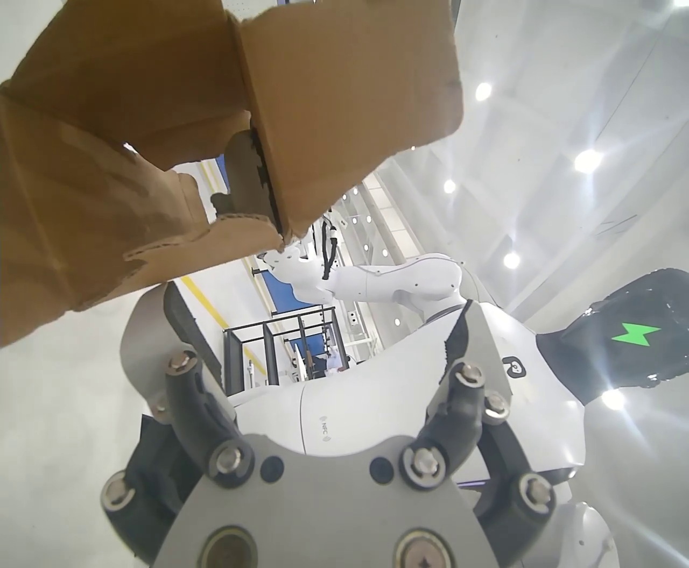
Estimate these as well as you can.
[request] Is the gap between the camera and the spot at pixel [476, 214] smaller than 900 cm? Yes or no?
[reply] yes
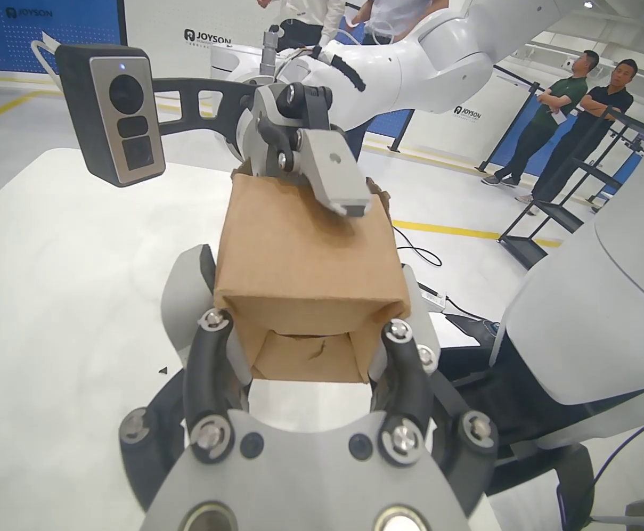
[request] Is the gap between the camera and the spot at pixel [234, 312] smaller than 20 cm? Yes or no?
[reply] yes
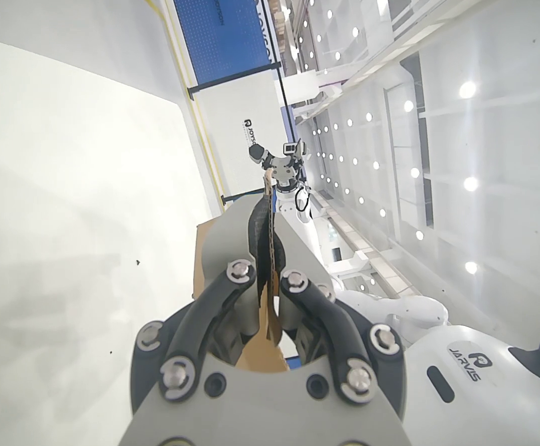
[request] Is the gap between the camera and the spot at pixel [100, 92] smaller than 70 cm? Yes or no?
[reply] yes
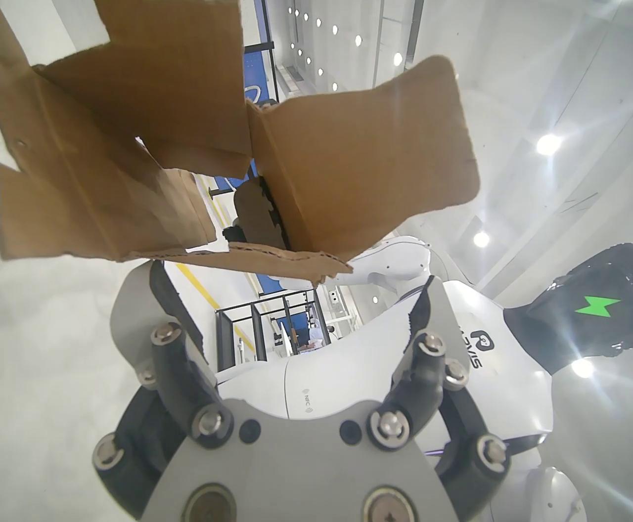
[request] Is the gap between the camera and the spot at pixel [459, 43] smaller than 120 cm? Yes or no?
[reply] no
